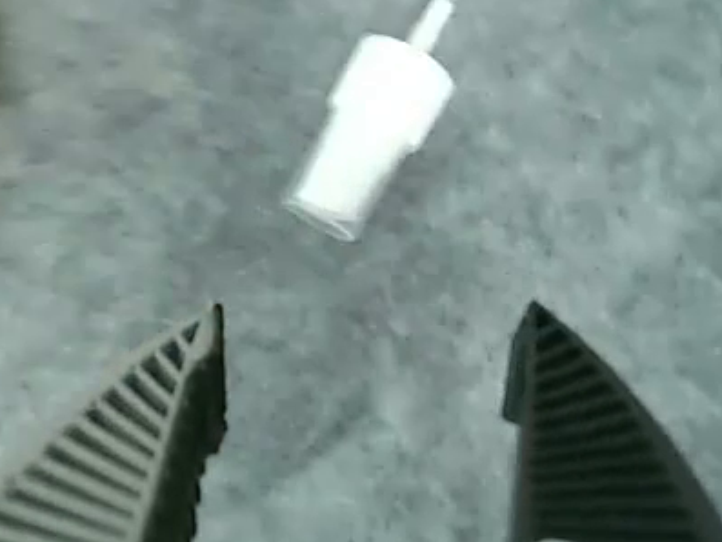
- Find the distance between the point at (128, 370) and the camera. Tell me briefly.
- The depth is 107 millimetres.
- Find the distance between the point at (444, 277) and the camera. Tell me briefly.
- The depth is 173 millimetres.
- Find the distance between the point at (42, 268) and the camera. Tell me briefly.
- The depth is 173 millimetres.
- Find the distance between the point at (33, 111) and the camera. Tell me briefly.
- The depth is 178 millimetres.
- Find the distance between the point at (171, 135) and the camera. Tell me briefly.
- The depth is 177 millimetres.
